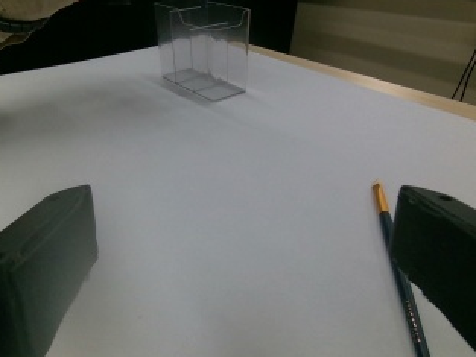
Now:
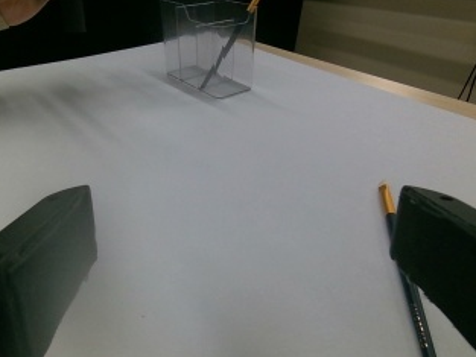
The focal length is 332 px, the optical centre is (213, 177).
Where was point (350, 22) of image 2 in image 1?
[344, 23]
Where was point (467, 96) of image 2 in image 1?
[461, 96]
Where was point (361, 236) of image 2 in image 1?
[354, 234]
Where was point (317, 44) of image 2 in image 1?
[311, 46]
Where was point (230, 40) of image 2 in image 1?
[224, 43]
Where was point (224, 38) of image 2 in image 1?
[218, 41]
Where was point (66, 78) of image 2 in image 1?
[61, 82]
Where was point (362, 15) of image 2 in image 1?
[356, 17]
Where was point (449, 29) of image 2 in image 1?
[442, 29]
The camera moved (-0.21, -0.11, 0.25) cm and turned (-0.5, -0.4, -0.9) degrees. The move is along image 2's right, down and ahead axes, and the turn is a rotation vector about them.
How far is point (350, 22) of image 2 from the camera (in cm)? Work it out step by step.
In image 1: (344, 23)
Lens distortion: small
With the camera's turn undone = (344, 23) rotated by (0.5, 0.4, 0.9) degrees = (350, 21)
Parallax in y = 21 - 22 = -1 px, too small to triangulate
Depth ≈ 142.6 cm
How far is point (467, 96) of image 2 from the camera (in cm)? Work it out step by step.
In image 1: (461, 96)
Lens distortion: small
With the camera's turn undone = (461, 96) rotated by (0.5, 0.4, 0.9) degrees = (466, 96)
Parallax in x = 466 - 467 = -1 px, too small to triangulate
Depth ≈ 124.6 cm
